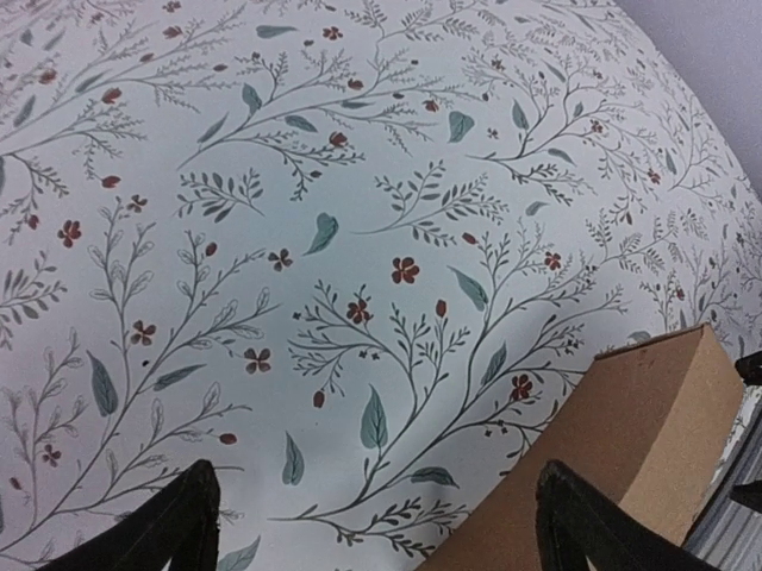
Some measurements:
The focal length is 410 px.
What is the lateral distance, with direction, from the gripper tips to the cardboard box near column 644, row 422? (in centimeters) Just the number. Count right as positive. +11.5
how far do I still have to push forward to be even with the cardboard box near column 644, row 422
(in centimeters) Just the number. 4.1
